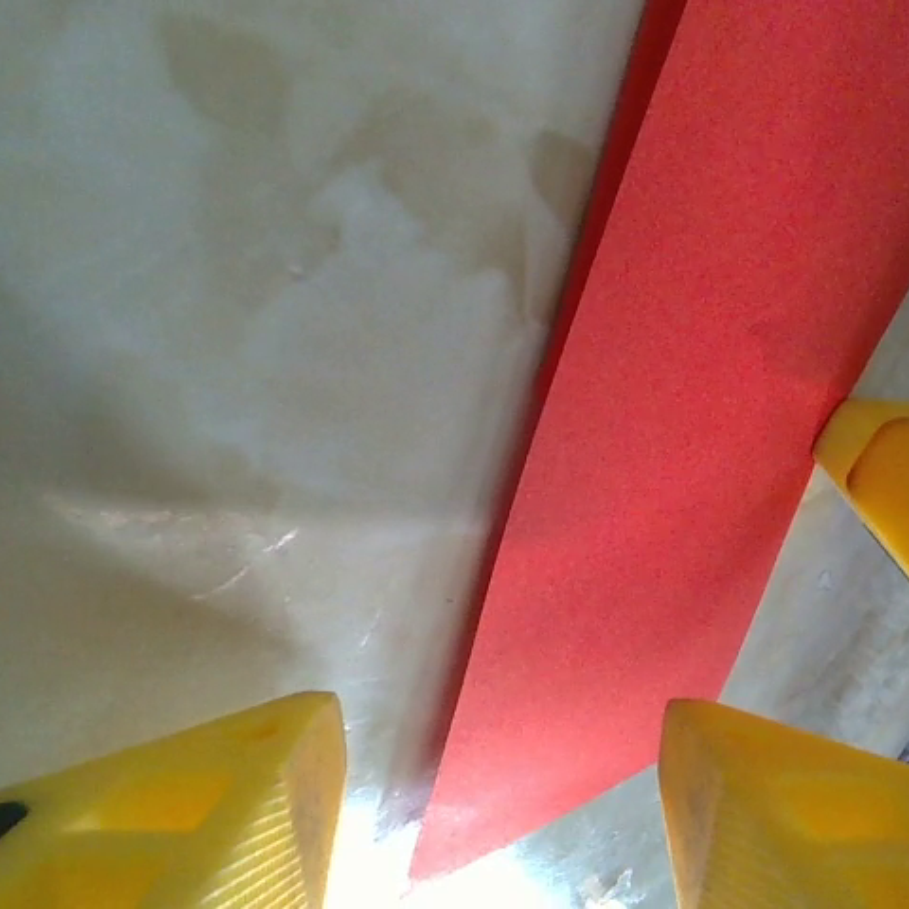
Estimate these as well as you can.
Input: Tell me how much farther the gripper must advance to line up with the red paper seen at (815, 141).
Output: 1.8 in
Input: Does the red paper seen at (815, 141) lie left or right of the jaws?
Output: Right
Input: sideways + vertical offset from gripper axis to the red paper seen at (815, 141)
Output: Right: 1.7 in, up: 2.6 in
